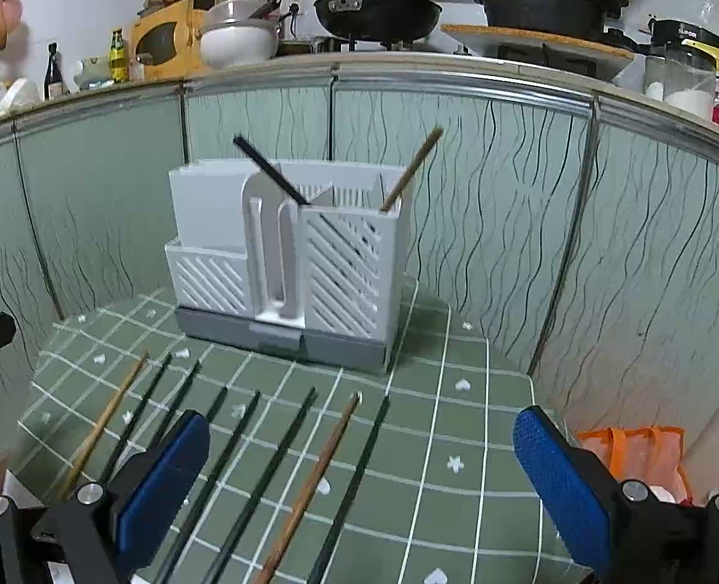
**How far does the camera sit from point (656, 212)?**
I'd say 42.7cm.

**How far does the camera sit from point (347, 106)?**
I'd say 62.6cm.

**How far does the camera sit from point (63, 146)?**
I'd say 57.1cm.

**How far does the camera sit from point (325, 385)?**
I'd say 35.1cm.

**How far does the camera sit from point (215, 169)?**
I'd say 34.3cm.

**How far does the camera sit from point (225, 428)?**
I'd say 29.8cm.

